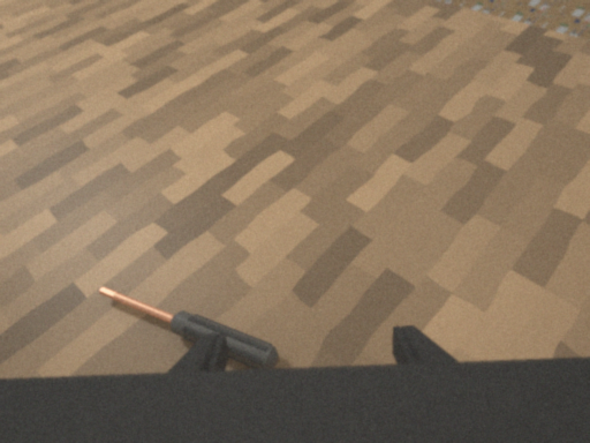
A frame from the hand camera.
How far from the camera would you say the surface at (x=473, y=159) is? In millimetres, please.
263mm.

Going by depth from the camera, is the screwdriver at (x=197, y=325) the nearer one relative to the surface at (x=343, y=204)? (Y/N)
Y.

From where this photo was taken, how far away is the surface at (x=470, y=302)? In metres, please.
0.201m.

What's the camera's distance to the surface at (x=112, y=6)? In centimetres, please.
46.9cm.

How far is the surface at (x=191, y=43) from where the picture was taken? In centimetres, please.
39.6cm.

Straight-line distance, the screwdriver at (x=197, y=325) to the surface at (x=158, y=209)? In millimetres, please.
100mm.

